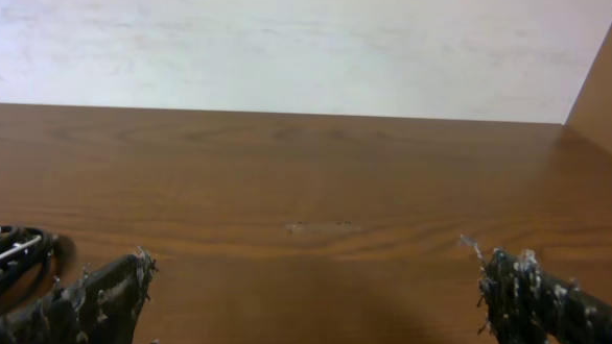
depth order the pale scuff located at (315, 227) vs the spot at (99, 76) - farther = spot at (99, 76)
estimated depth of the spot at (227, 245) (mm) = 327
camera depth of the spot at (74, 62) (mm) = 540
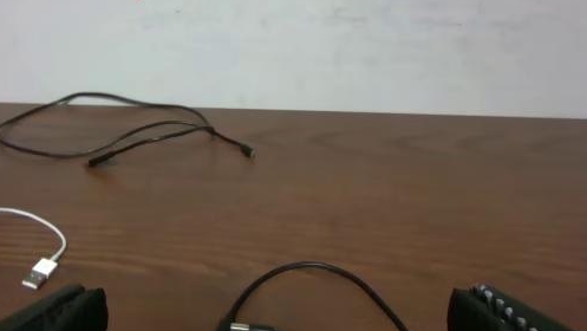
estimated depth of the wall located at (372, 17) (mm) = 550
camera depth of the spot at (582, 187) (mm) = 457
